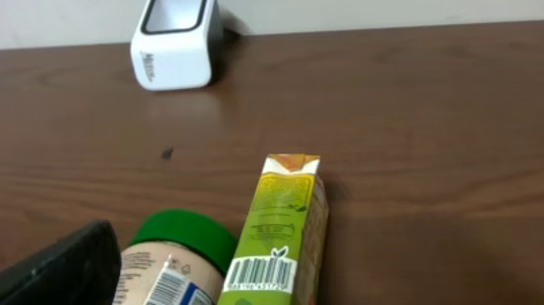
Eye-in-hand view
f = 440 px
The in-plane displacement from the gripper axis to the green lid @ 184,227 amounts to 3.2 in left and 3.7 in down.
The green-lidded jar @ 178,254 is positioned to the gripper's left.
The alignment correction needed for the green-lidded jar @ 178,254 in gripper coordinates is 3.1 in left and 3.8 in down.
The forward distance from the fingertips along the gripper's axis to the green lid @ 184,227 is 4.5 in.
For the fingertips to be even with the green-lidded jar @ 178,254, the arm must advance 3.9 in.
